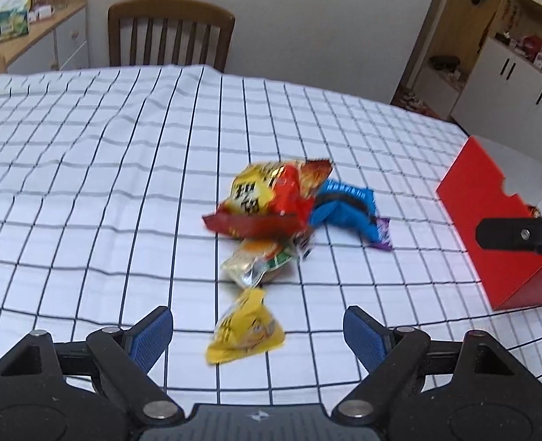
1. Camera distance of the blue wrapper located at (344, 211)? Answer in cm.
32.1 centimeters
2. Nearer to camera: the surface at (170, 278), or the small yellow packet located at (247, 333)?
The small yellow packet located at (247, 333)
3. is the camera less than 50 centimeters away from the surface at (323, 195)
Yes or no?
Yes
4. depth of the surface at (488, 95)
Answer in cm.
191.2 centimeters
5. Can you tell me which is farther away, the surface at (452, 276) or the pale green-edged packet located at (255, 262)?
The surface at (452, 276)
6. Judging by depth only, is the surface at (448, 74) nearer to the viewer than the surface at (488, 122)? Yes or no?
No
7. How far does the pale green-edged packet located at (255, 262) sit from the blue wrapper located at (344, 211)? Answer in cm.
11.7 centimeters
